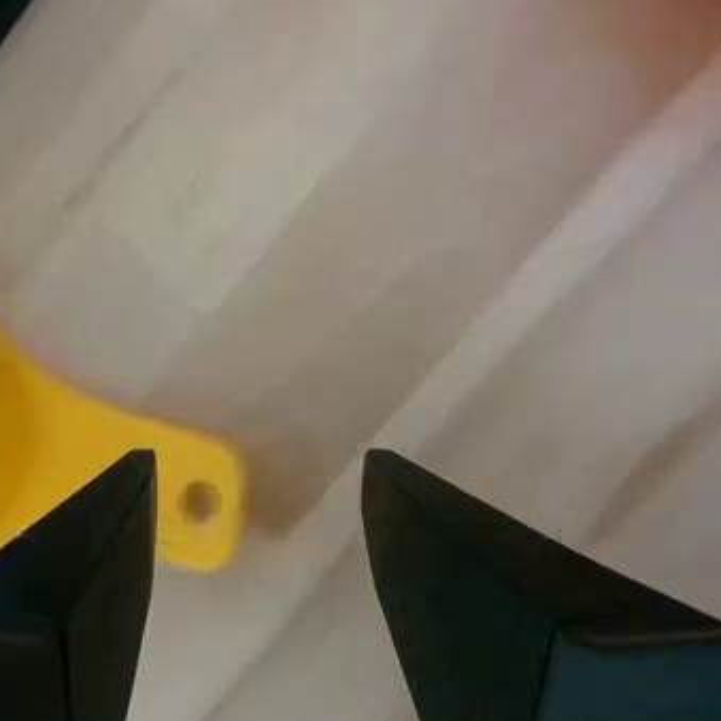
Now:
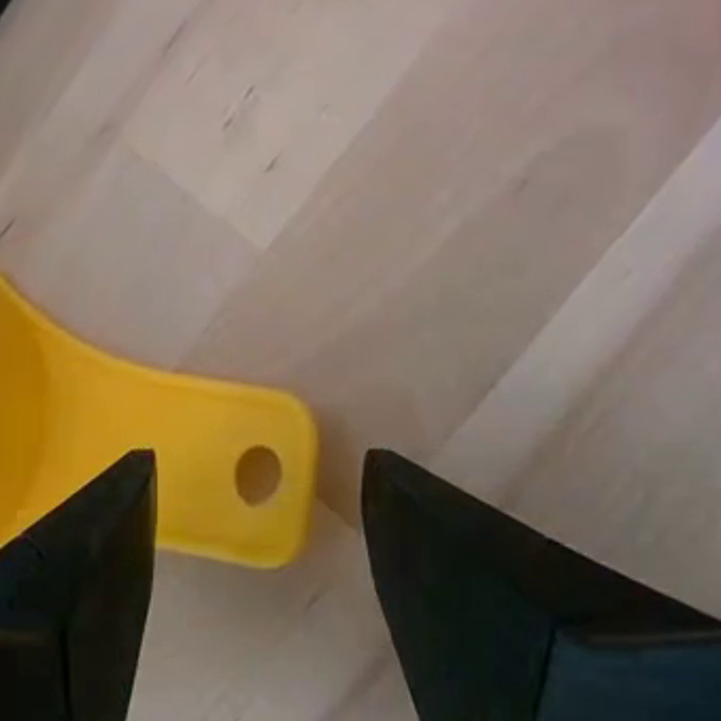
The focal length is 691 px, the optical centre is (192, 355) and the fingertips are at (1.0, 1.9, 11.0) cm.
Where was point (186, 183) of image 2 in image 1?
[141, 253]
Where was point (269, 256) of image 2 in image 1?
[211, 321]
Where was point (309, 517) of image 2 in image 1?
[238, 534]
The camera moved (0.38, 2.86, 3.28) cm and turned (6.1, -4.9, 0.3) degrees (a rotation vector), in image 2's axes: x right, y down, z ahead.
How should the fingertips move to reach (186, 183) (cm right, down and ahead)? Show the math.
In image 1: (141, 253)
Lens distortion: small
Corrected for the turn = (141, 253) rotated by (-6.1, 4.9, -0.3) degrees = (200, 328)
Shift in y = 328 − 183 = 145 px
Pixels from centre = 328 − 355 = -27 px
Depth = (focal length × move down − pixels from centre × move ahead) / shift = (691 × 2.86 − (-27) × 3.28) / 145 = (1976.26 − (-88.56)) / 145 = 2064.82 / 145 = 14.2 cm
Right of the camera = (x − centre x) × depth / focal length = (186 − 192) × 14.2 / 691 = -0.1 cm
Down from the camera = (y − centre y) × depth / focal length = (183 − 355) × 14.2 / 691 = -3.5 cm
From the fingertips = (right, down, depth) − fingertips = (-0.1, -3.5, 14.2) − (1.0, 1.9, 11.0) = (-1.1, -5.4, 3.2) cm
Between the fingers? no
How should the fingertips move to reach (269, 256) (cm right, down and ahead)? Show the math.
In image 1: (211, 321)
Lens distortion: small
Corrected for the turn = (211, 321) rotated by (-6.1, 4.9, -0.3) degrees = (271, 394)
Shift in y = 394 − 256 = 138 px
Pixels from centre = 394 − 355 = 39 px
Depth = (focal length × move down − pixels from centre × move ahead) / shift = (691 × 2.86 − 39 × 3.28) / 138 = (1976.26 − 127.92) / 138 = 1848.34 / 138 = 13.4 cm
Right of the camera = (x − centre x) × depth / focal length = (269 − 192) × 13.4 / 691 = 1.5 cm
Down from the camera = (y − centre y) × depth / focal length = (256 − 355) × 13.4 / 691 = -1.9 cm
From the fingertips = (right, down, depth) − fingertips = (1.5, -1.9, 13.4) − (1.0, 1.9, 11.0) = (0.5, -3.8, 2.4) cm
Between the fingers? no
